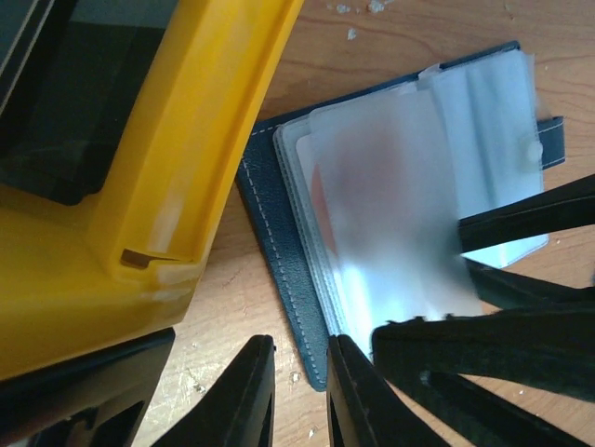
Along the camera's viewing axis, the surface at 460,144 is 152 millimetres out.
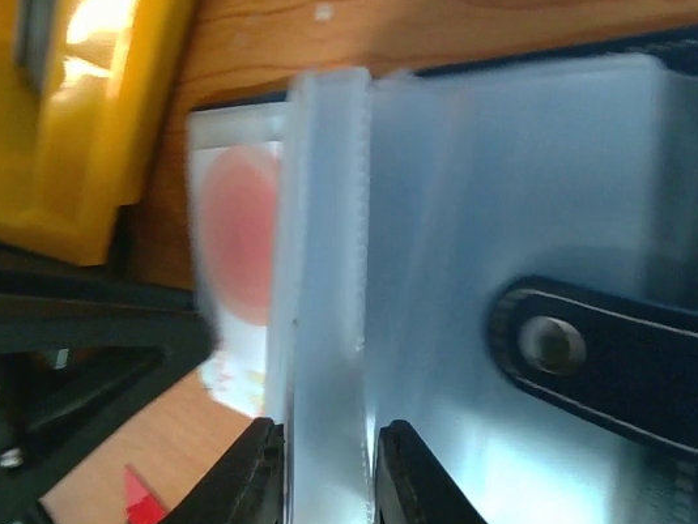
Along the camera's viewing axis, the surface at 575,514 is 98 millimetres out.
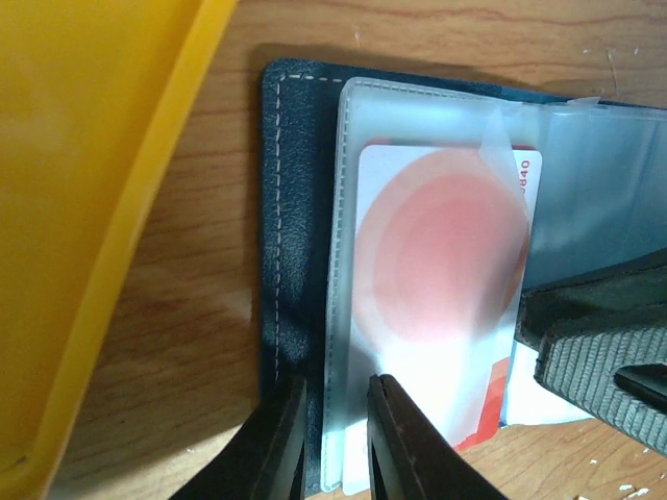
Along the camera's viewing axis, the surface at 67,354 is 44 millimetres out.
